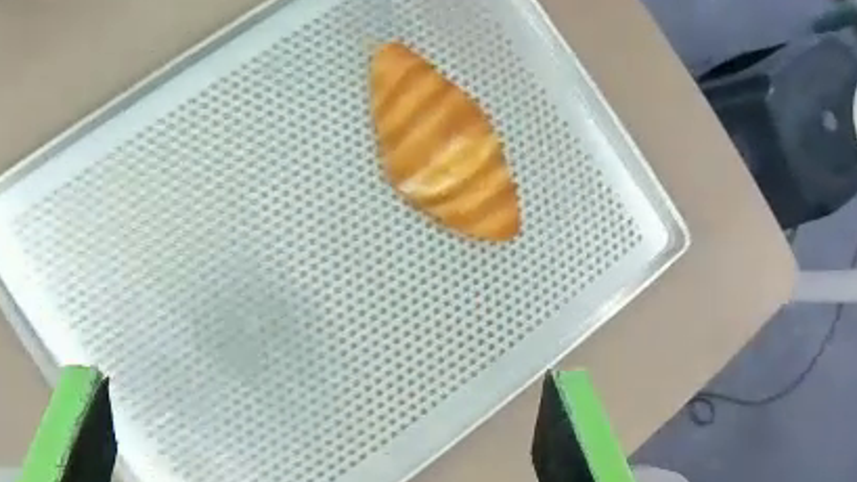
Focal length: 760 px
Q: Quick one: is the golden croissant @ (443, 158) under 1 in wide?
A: no
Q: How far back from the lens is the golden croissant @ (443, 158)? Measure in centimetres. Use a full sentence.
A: The z-distance from the camera to the golden croissant @ (443, 158) is 45.2 cm.
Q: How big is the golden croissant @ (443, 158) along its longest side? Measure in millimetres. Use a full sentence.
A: The object referred to as the golden croissant @ (443, 158) is roughly 132 mm long.
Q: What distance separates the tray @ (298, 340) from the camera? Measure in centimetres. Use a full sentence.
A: The distance from the camera to the tray @ (298, 340) is 47.2 cm.
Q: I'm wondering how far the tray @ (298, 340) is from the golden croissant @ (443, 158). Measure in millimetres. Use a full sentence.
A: Going straight from the golden croissant @ (443, 158) to the tray @ (298, 340) covers 146 mm.
